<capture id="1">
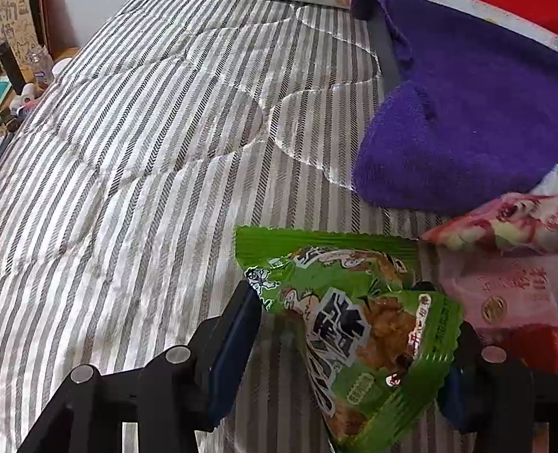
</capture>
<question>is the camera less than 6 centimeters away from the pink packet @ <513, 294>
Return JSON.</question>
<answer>{"estimate": false}</answer>
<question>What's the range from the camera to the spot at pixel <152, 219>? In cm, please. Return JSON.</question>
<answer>{"estimate_cm": 15.6}</answer>
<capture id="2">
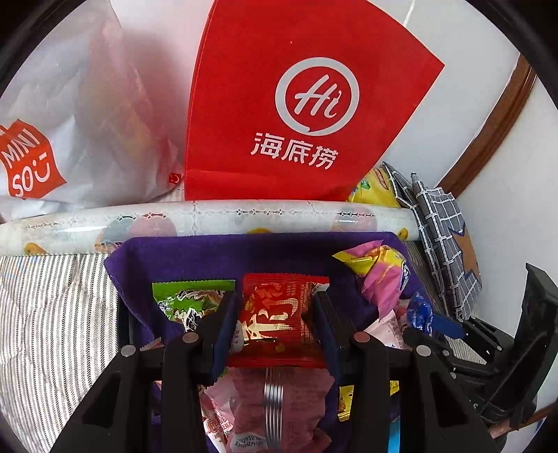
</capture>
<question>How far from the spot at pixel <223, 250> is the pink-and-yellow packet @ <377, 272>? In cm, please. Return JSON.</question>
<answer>{"estimate_cm": 15.0}</answer>
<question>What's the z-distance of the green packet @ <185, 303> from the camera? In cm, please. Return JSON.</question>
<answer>{"estimate_cm": 13.1}</answer>
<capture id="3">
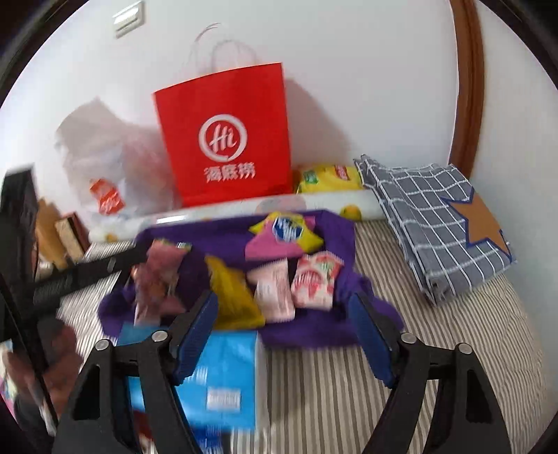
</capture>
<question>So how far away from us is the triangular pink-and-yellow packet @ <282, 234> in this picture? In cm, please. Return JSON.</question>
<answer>{"estimate_cm": 26.7}</answer>
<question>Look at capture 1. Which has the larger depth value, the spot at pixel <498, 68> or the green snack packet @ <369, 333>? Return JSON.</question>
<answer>{"estimate": "spot at pixel <498, 68>"}</answer>
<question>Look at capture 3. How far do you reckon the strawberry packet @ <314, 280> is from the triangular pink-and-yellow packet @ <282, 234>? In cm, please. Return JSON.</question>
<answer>{"estimate_cm": 7.0}</answer>
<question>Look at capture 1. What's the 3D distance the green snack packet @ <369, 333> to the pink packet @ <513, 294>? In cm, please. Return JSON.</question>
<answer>{"estimate_cm": 8.4}</answer>
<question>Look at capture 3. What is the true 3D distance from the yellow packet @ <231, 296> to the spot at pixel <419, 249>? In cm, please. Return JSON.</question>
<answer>{"estimate_cm": 24.1}</answer>
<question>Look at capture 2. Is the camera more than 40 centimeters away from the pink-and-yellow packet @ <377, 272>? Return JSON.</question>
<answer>{"estimate": false}</answer>
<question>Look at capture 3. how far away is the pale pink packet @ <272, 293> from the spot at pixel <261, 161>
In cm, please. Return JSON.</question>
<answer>{"estimate_cm": 22.8}</answer>
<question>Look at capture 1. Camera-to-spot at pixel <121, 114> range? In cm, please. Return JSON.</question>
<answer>{"estimate_cm": 18.9}</answer>
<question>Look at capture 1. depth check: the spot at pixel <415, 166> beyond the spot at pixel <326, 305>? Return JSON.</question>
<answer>{"estimate": true}</answer>
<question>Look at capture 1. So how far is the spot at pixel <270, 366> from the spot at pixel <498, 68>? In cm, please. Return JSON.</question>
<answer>{"estimate_cm": 31.7}</answer>
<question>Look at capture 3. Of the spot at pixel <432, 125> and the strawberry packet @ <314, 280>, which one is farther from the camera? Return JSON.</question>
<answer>{"estimate": "spot at pixel <432, 125>"}</answer>
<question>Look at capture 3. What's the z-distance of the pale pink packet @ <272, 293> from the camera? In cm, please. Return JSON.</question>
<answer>{"estimate_cm": 23.2}</answer>
